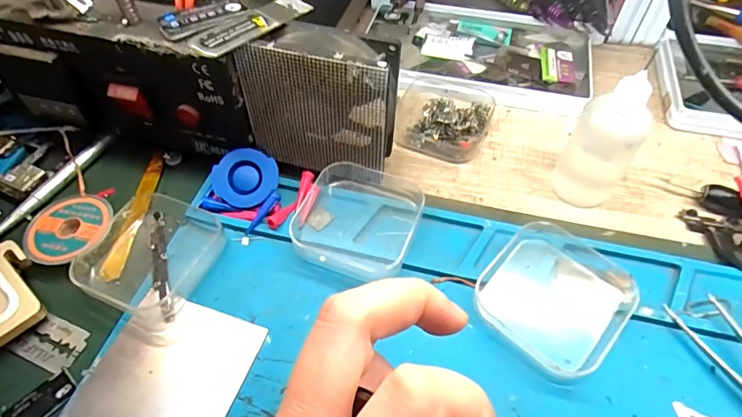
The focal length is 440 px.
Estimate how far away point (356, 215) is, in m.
0.238
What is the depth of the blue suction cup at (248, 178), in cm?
25.6
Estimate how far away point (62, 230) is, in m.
0.239
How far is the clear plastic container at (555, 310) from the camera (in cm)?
21.9
